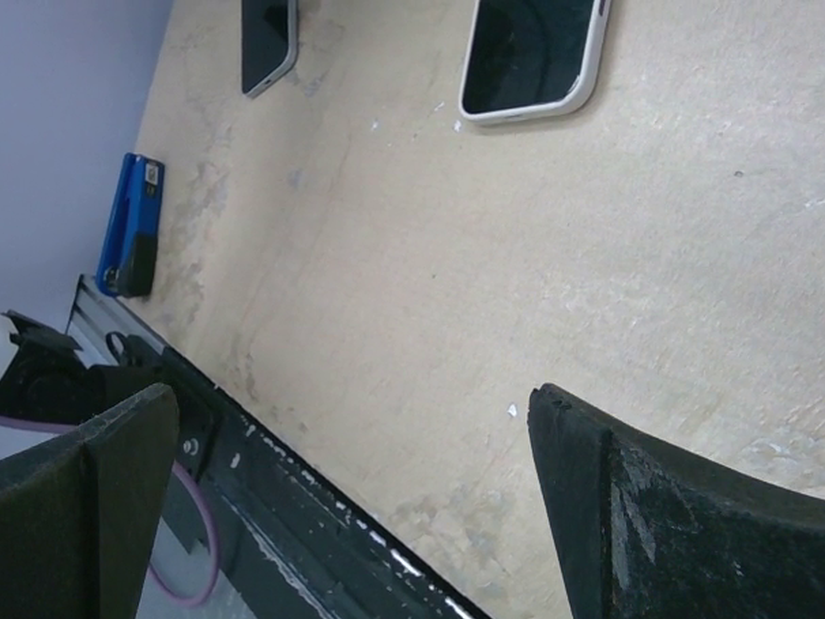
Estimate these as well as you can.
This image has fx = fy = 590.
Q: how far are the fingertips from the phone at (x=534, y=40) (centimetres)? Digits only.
23.4
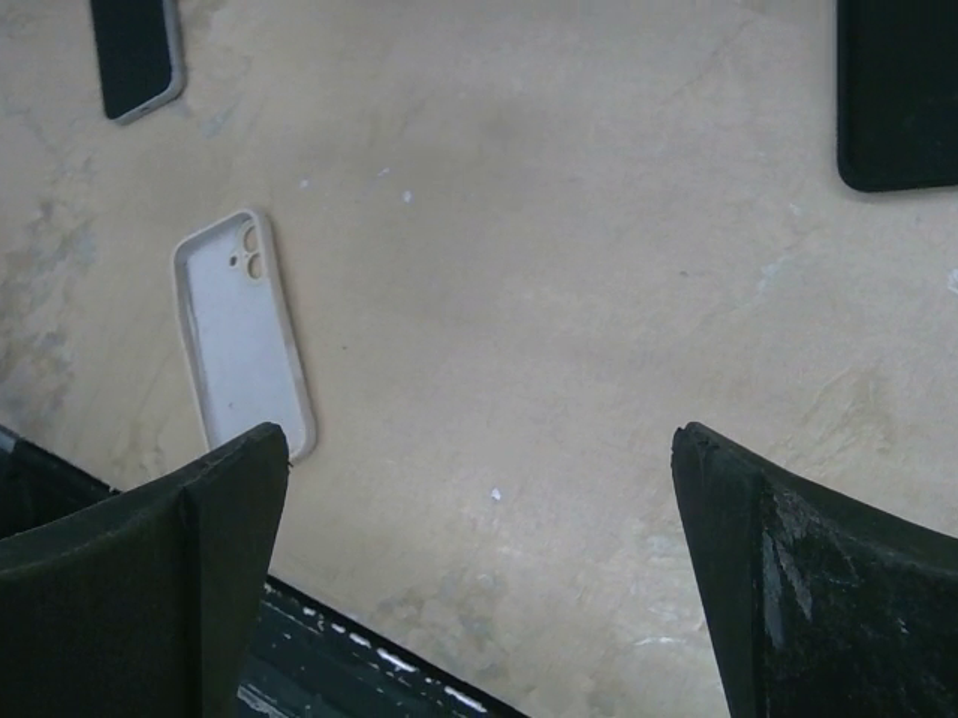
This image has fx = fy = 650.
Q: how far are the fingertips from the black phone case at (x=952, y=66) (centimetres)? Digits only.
24.9
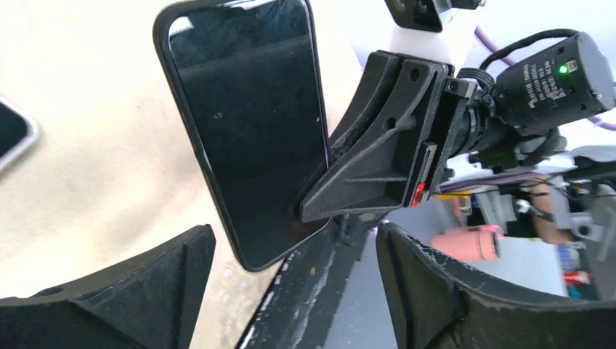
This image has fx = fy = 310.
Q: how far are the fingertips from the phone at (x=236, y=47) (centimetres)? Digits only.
8.6
